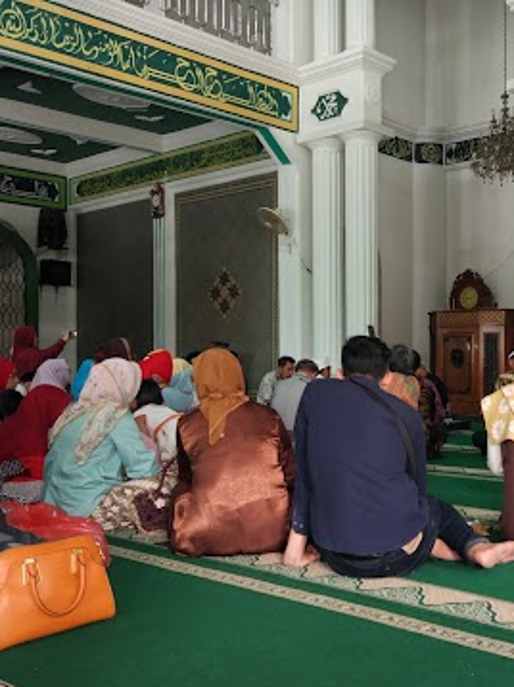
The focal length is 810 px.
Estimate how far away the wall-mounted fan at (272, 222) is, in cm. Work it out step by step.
Endpoints: (262, 206), (284, 235)
Physical size ≈ 32.2 cm
Size in the image = √((284 − 262)² + (235 − 206)²) = 36 px
Depth = focal length × physical size / size in the image = 810 × 32.2 / 36 = 724.5 cm
